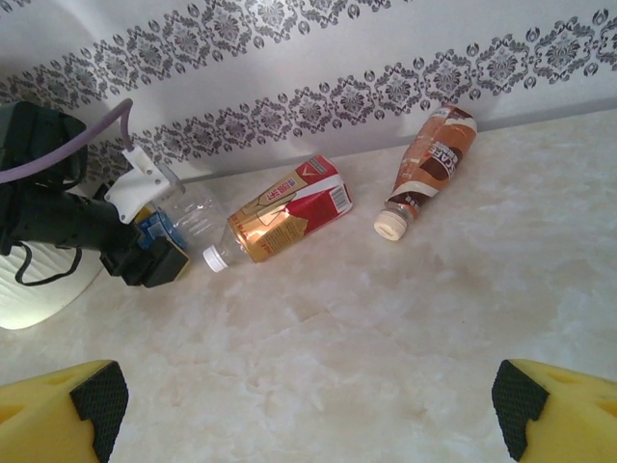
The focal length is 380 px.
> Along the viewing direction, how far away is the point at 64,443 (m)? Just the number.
0.072
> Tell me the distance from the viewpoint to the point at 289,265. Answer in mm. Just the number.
445
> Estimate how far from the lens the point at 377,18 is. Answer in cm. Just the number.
41.7
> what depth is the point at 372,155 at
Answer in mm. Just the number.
521
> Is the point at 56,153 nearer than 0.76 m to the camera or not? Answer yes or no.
yes
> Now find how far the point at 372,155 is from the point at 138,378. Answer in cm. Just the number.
39.8
